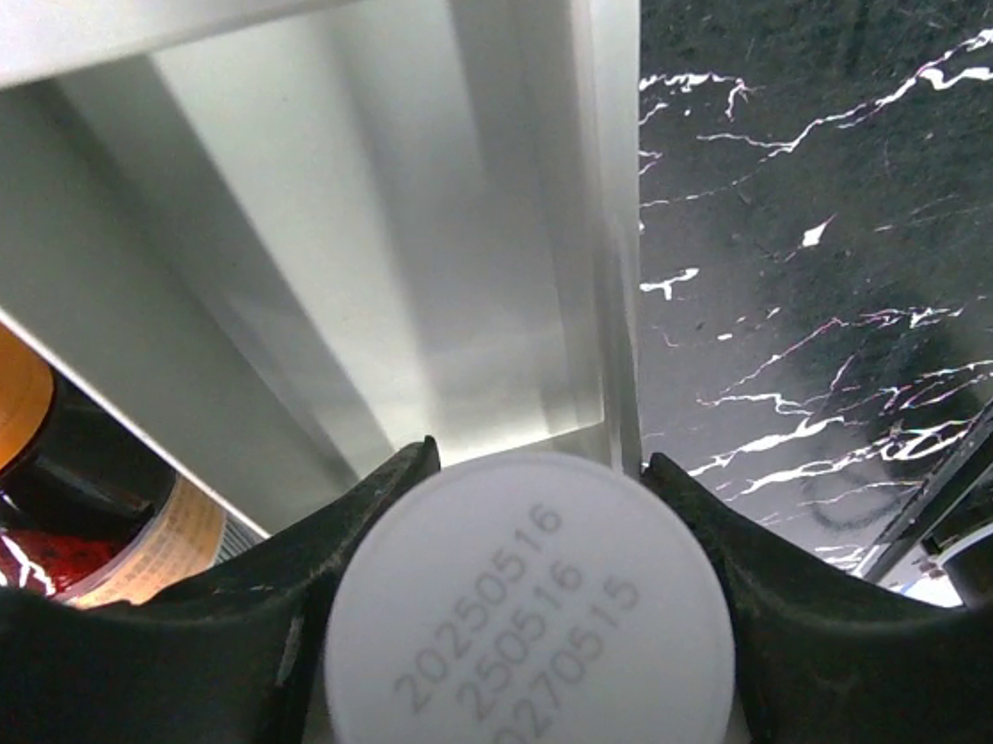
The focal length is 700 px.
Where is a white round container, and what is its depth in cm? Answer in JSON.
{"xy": [530, 636], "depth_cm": 7.0}
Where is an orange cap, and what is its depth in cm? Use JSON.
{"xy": [20, 373], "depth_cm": 10.0}
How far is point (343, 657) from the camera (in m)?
0.068
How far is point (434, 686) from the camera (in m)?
0.067
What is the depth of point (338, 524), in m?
0.096
